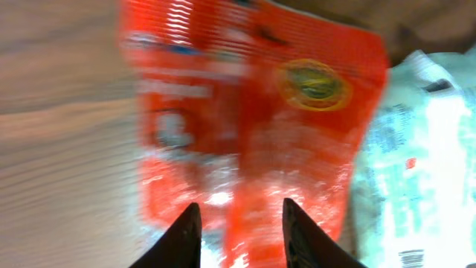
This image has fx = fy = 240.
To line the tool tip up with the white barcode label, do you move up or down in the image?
Down
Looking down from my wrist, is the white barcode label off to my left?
No
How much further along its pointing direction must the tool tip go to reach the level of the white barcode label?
19 millimetres
